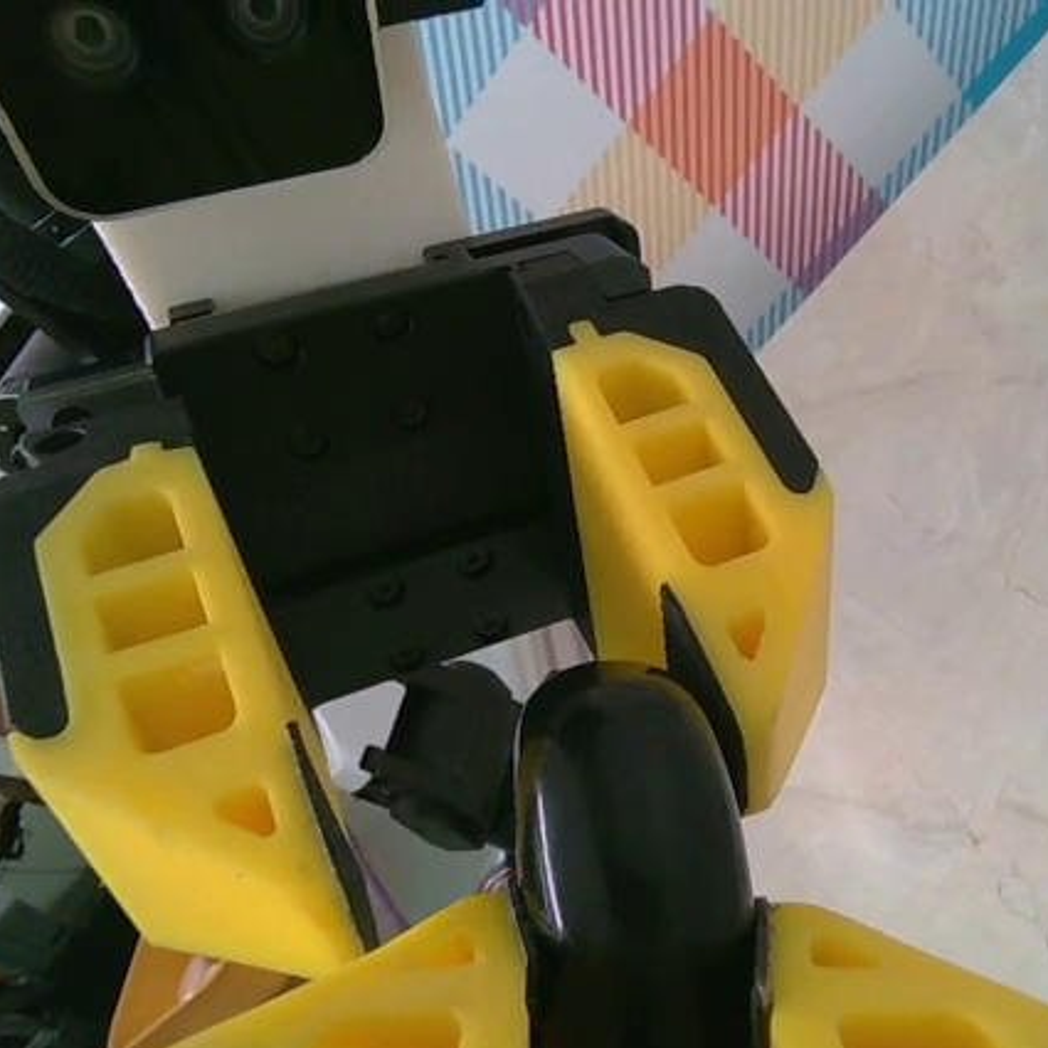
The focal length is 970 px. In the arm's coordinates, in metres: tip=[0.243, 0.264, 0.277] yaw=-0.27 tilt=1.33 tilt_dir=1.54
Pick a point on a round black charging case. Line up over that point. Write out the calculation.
Round black charging case: at (630, 913)
Spot straight below the gripper: (649, 960)
Offset right in the picture ≈ 0.012 m
Offset up in the picture ≈ -0.004 m
Picture right, in the arm's axes = (cos(yaw), sin(yaw)) = (cos(-0.27), sin(-0.27)) = (0.964, -0.267)
Picture up, in the arm's axes = (-sin(yaw), cos(yaw)) = (0.267, 0.964)
Move = offset right * picture right + offset up * picture up = 0.012 * (0.964, -0.267) + (-0.004) * (0.267, 0.964) = (0.011, -0.007) m
New position = tip + move = (0.243, 0.264) + (0.011, -0.007) = (0.254, 0.257) m
Distance to move = sqrt(0.011^2 + (-0.007)^2) = 0.013 m
Lined up already (within 0.02 m)? 0.013 < 0.02, so yes
